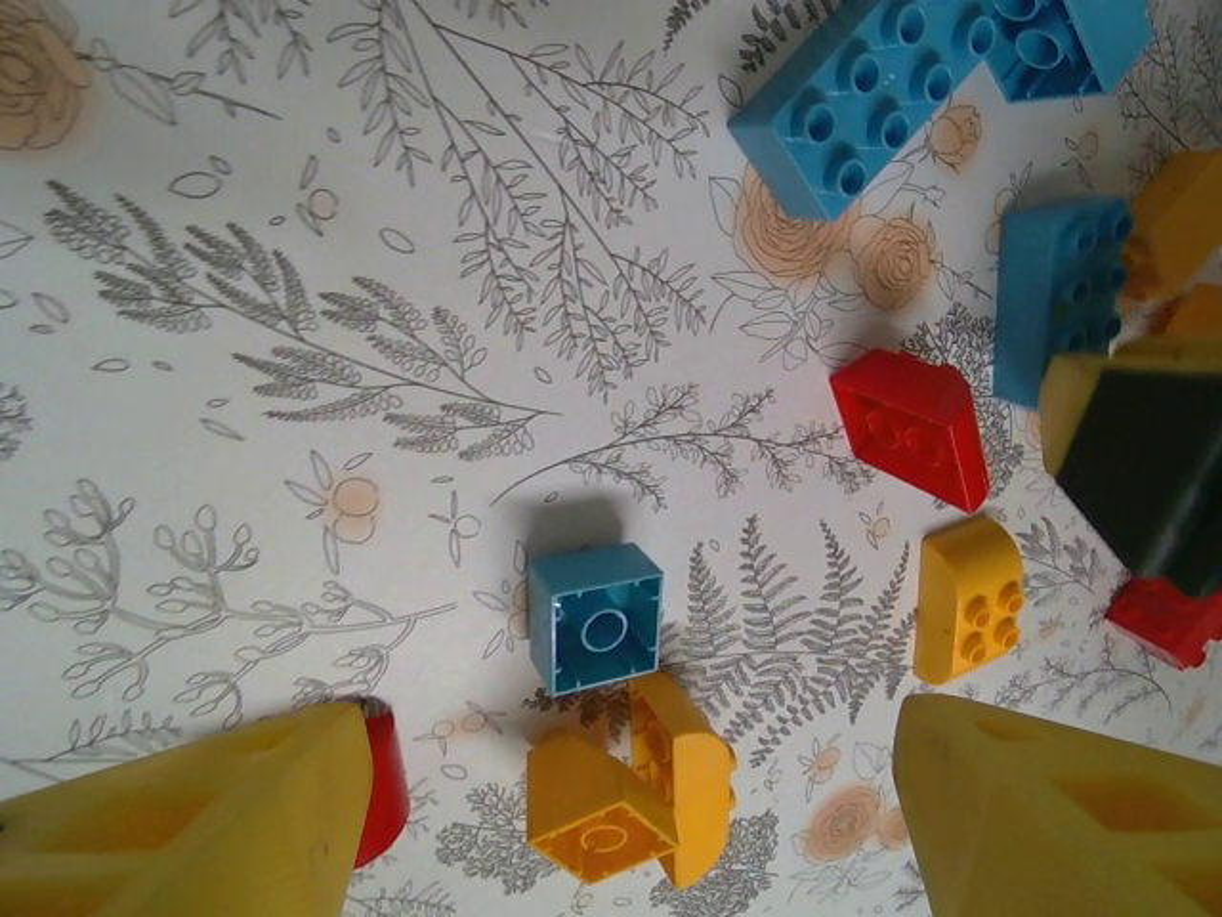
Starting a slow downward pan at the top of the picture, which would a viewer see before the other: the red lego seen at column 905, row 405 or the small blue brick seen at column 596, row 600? The red lego
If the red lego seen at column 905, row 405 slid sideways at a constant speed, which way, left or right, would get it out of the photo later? Left
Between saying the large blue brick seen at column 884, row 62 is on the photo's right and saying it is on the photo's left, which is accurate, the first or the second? The first
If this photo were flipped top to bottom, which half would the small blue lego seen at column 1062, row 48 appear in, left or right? Right
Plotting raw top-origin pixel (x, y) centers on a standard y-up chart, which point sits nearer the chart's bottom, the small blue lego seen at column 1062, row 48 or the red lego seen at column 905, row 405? The small blue lego
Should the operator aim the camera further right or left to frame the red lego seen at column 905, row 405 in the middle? Right
